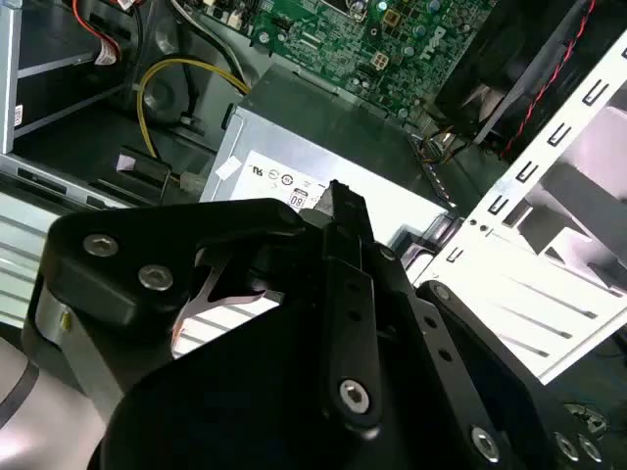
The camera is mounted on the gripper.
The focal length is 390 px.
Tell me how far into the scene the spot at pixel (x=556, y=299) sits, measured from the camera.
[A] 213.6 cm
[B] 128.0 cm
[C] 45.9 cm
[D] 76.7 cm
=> C
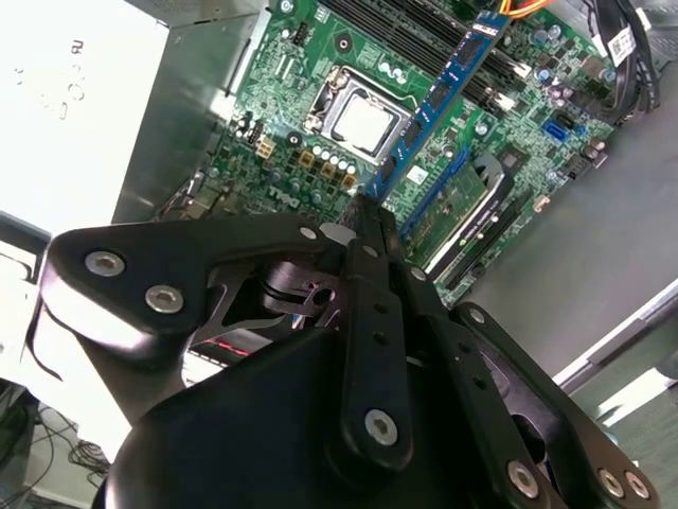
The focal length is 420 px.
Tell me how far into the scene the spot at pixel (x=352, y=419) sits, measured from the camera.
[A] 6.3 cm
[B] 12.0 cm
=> A
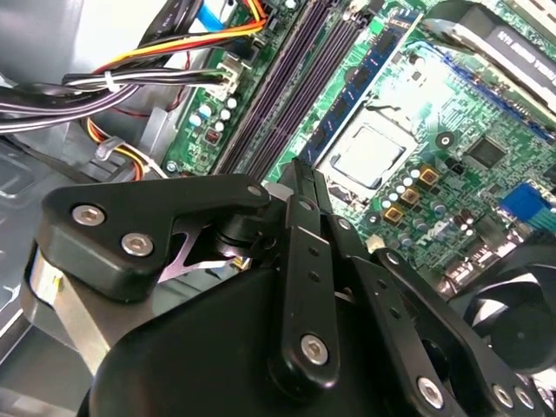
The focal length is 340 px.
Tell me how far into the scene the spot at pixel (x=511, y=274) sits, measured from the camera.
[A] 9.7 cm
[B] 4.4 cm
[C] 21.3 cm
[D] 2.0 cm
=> C
